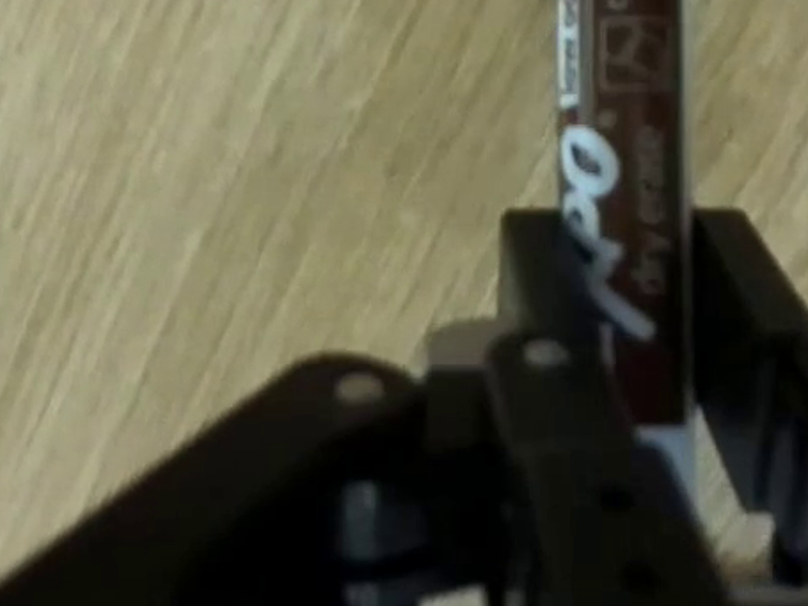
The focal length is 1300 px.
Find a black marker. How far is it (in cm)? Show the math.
Pixel: (620, 45)
Opposite edges: (559, 139), (683, 138)
Size in the image = √((683 - 559)² + (139 - 138)²) = 124 px
True size ≈ 1.4 cm
Distance = focal length × true size / size in the image = 1300 × 1.4 / 124 = 14.7 cm
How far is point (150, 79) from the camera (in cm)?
21.2
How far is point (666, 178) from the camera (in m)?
0.153
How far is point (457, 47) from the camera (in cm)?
19.8
